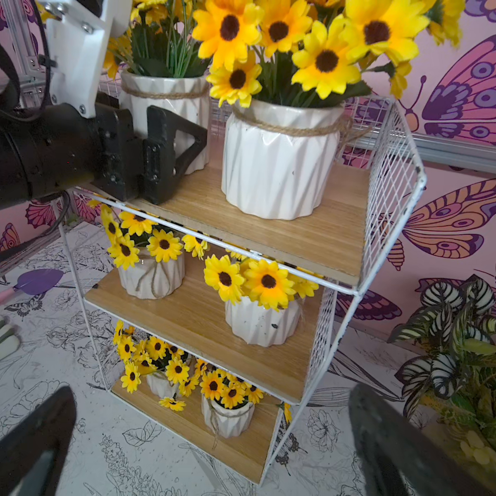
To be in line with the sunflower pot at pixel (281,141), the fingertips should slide 0.046 meters to the right.
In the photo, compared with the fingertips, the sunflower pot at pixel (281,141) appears higher.
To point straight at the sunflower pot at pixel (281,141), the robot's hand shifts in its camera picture up.
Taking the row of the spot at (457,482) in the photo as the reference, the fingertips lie above it.
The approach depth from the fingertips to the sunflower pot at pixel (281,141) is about 0.140 meters.
